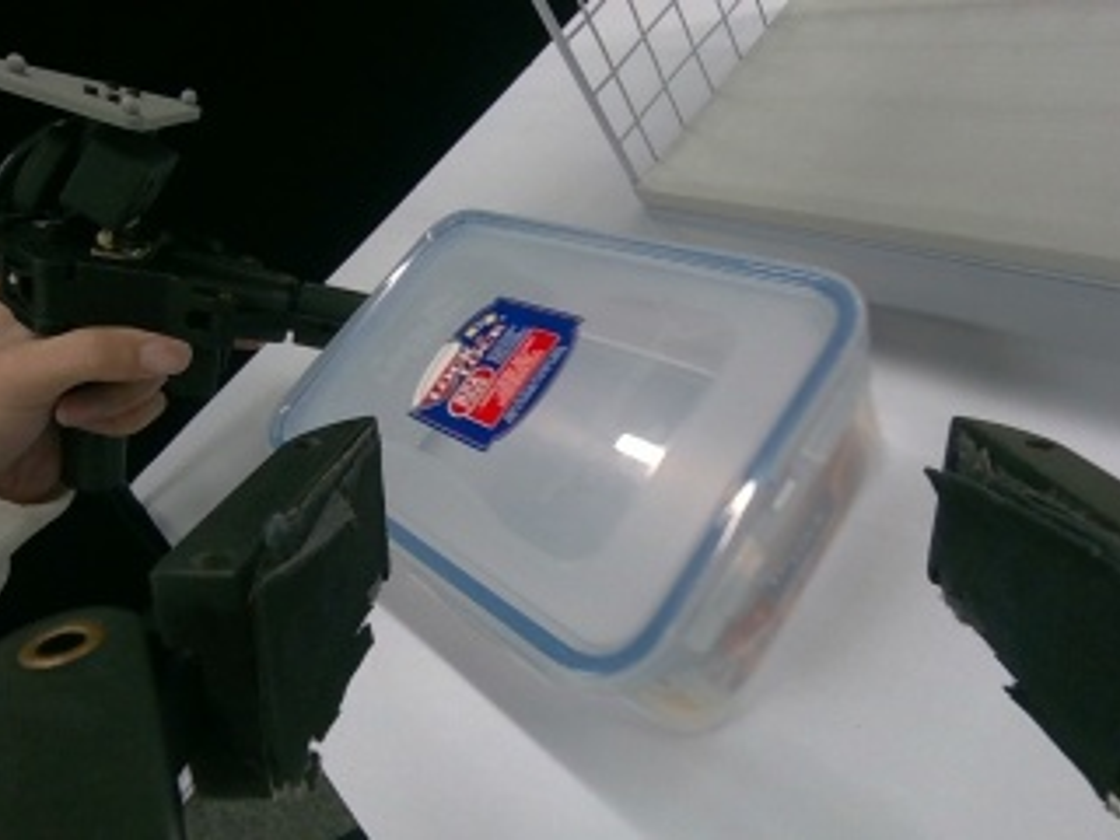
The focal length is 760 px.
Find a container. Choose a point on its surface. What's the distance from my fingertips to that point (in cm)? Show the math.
Where the fingertips would meet: at (653, 463), depth: about 11.2 cm
Container: at (607, 383), depth: about 21.4 cm
Ahead = object depth - fingertip depth = 21.4 - 11.2 = 10.2 cm
Right of the fingertips: about -0.5 cm
Down from the fingertips: about -1.7 cm
Straight-line distance = sqrt(ahead^2 + right^2 + down^2) = sqrt(10.2^2 + (-0.5)^2 + (-1.7)^2) = 10.4 cm
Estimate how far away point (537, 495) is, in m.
0.202
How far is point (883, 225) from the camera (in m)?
0.276
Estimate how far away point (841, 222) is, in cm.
28.7
